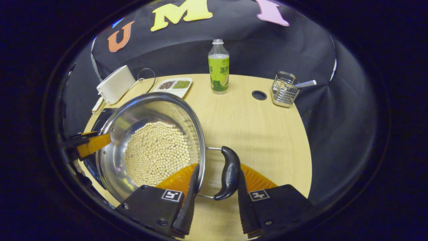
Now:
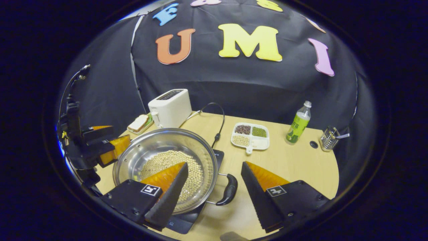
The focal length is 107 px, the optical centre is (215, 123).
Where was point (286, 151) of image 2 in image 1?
[209, 101]
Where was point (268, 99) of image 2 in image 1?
[202, 53]
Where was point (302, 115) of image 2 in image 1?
[213, 55]
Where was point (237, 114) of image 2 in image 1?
[176, 74]
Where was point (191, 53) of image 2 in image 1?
[131, 37]
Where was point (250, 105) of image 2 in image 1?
[186, 63]
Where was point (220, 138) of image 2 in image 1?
hidden
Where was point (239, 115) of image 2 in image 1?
[178, 75]
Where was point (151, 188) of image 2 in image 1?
on the gripper
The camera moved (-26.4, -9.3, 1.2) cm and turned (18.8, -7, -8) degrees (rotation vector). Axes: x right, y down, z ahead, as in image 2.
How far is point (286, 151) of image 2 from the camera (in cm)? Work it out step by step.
In image 1: (209, 101)
Lens distortion: too large to triangulate
Depth by eye ≈ 34.9 cm
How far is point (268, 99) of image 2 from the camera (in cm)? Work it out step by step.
In image 1: (202, 53)
Lens distortion: too large to triangulate
Depth by eye ≈ 55.5 cm
